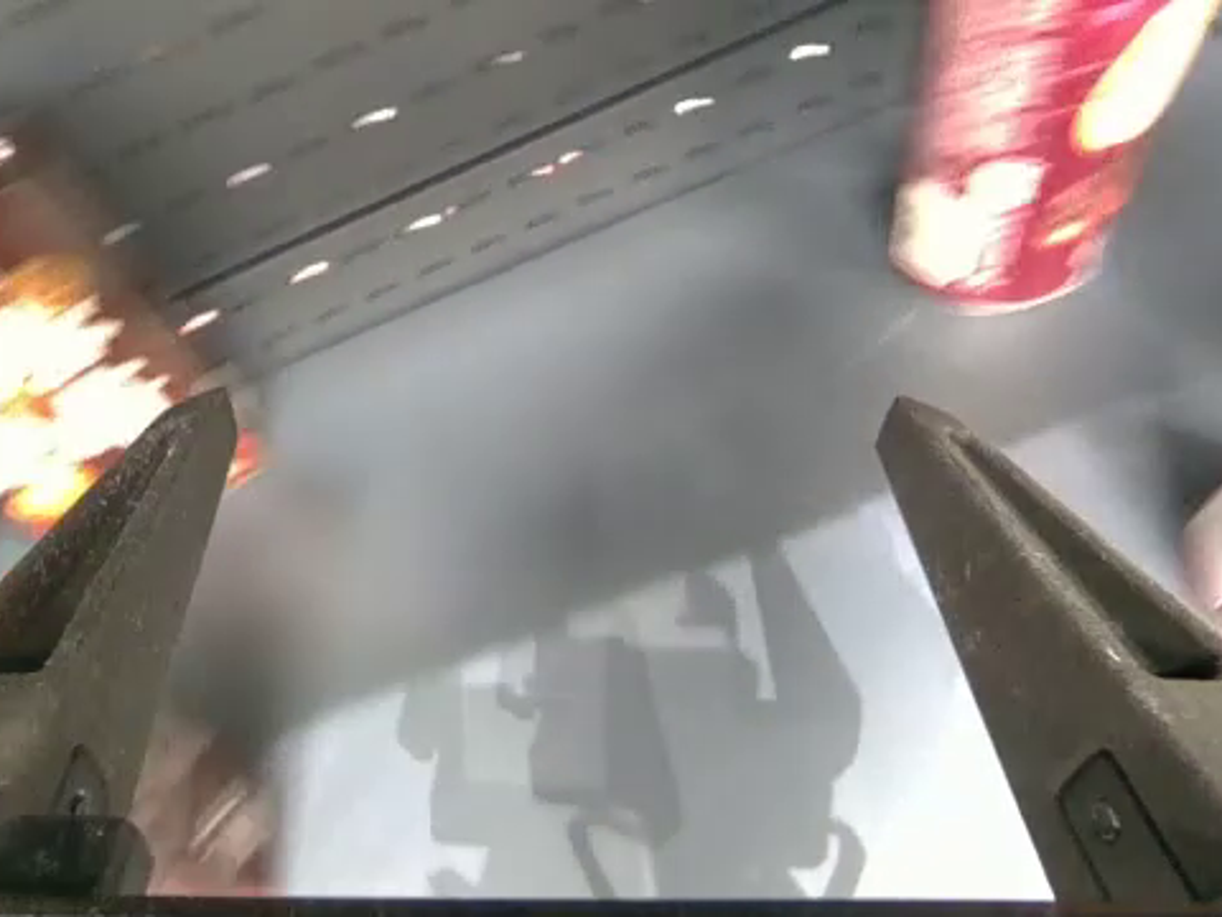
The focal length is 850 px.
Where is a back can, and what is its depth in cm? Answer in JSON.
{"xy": [1024, 128], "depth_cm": 23.5}
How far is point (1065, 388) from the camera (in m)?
0.277
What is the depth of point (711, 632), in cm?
26.1
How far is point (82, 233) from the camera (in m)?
0.254
